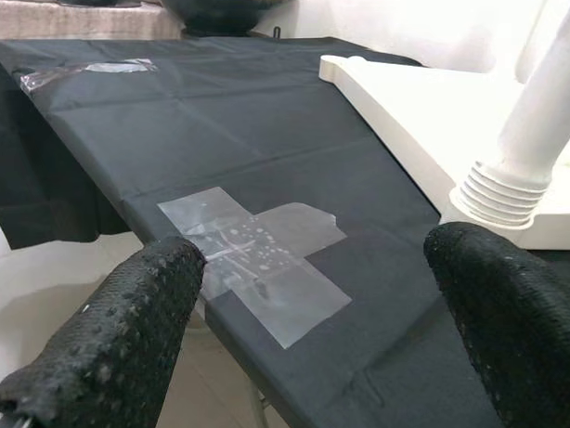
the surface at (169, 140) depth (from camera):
38.7 cm
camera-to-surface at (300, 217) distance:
29.7 cm
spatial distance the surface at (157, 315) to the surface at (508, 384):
6.9 cm
